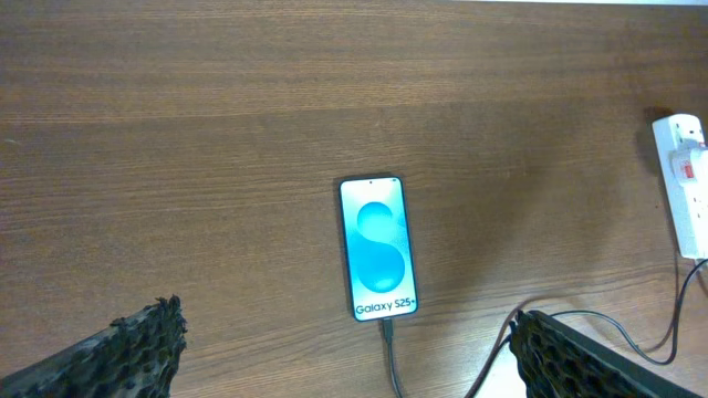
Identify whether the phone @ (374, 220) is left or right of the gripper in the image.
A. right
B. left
A.
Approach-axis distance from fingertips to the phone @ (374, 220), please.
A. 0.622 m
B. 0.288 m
B.
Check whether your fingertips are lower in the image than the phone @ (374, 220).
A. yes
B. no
A.
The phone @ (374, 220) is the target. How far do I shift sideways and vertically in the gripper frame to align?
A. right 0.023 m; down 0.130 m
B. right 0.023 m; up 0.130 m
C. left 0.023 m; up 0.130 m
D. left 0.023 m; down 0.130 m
A.
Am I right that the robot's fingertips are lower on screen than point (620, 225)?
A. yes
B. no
A.
